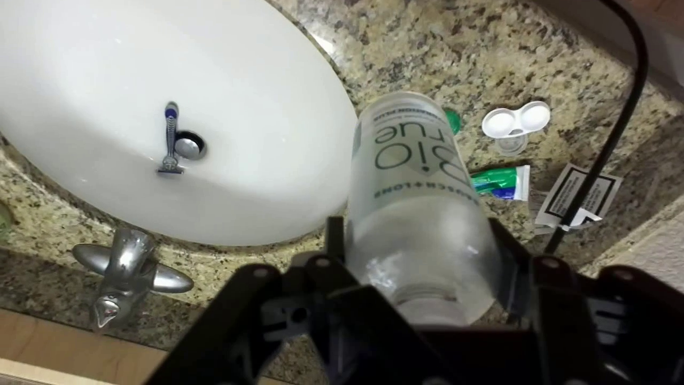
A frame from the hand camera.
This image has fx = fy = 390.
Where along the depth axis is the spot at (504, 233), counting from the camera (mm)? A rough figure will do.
147
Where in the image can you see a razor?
(171, 139)
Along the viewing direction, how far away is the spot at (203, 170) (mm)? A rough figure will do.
626
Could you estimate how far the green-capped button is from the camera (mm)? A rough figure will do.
no green-capped button in view
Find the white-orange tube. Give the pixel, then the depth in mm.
not found
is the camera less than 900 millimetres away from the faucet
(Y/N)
Y
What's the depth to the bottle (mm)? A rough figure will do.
162
